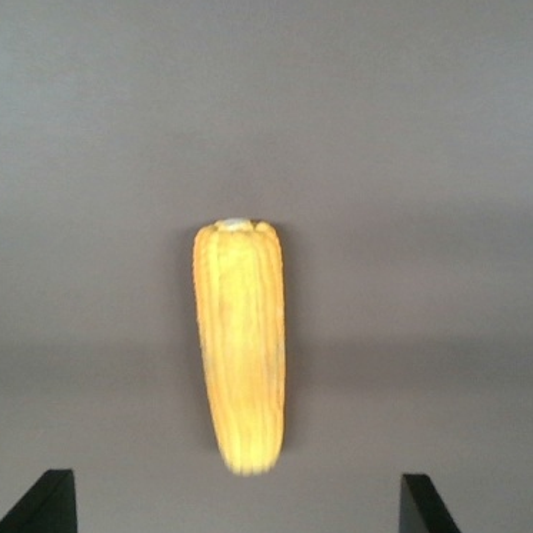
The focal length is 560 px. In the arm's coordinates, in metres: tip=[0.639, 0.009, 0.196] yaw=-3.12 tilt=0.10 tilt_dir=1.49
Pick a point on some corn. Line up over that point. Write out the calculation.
Corn: at (240, 347)
Where the gripper would land: (260, 334)
Error right in the picture: about -0.010 m
Error up in the picture: about -0.008 m
Picture right, in the arm's axes = (cos(yaw), sin(yaw)) = (cos(-3.12), sin(-3.12)) = (-1.000, -0.022)
Picture up, in the arm's axes = (-sin(yaw), cos(yaw)) = (0.022, -1.000)
Move = error right * picture right + error up * picture up = -0.010 * (-1.000, -0.022) + (-0.008) * (0.022, -1.000) = (0.010, 0.008) m
Goal = tip + move = (0.639, 0.009) + (0.010, 0.008) = (0.649, 0.017) m
Distance to move = sqrt(0.010^2 + 0.008^2) = 0.013 m
Lined up before moving (within 0.02 m)? 0.013 < 0.02, so yes
